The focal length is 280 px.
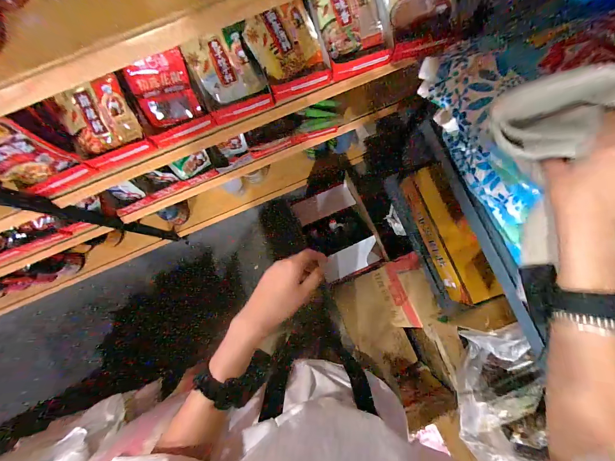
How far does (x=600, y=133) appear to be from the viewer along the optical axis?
0.300 meters

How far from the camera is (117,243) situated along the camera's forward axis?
1.296 metres

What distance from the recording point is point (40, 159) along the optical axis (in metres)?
0.597

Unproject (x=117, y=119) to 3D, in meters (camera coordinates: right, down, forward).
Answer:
(-0.436, -0.256, 0.638)

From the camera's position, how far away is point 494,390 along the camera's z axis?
0.594 metres

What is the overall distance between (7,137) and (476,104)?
84.0 centimetres

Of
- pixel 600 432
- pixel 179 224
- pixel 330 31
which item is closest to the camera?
pixel 600 432

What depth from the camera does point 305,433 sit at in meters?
0.267

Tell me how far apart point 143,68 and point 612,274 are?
2.775 feet

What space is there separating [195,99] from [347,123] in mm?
545

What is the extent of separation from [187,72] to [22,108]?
31.6 centimetres

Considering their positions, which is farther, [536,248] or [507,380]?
[507,380]

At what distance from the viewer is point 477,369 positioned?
0.616m

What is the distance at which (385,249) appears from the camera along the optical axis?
992 millimetres

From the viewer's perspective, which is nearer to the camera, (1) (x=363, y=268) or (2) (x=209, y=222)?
(1) (x=363, y=268)

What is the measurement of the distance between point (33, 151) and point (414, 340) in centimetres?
122.5

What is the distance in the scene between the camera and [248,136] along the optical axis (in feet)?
3.014

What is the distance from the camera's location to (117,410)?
95.7 centimetres

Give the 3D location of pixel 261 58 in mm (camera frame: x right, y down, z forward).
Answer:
(-104, -397, 639)

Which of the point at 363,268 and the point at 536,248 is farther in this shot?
the point at 363,268

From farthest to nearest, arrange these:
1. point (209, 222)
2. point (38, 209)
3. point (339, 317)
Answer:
1. point (209, 222)
2. point (339, 317)
3. point (38, 209)

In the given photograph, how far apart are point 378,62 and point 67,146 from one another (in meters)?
0.778

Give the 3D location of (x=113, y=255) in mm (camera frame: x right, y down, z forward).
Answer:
(-916, 118, 1314)
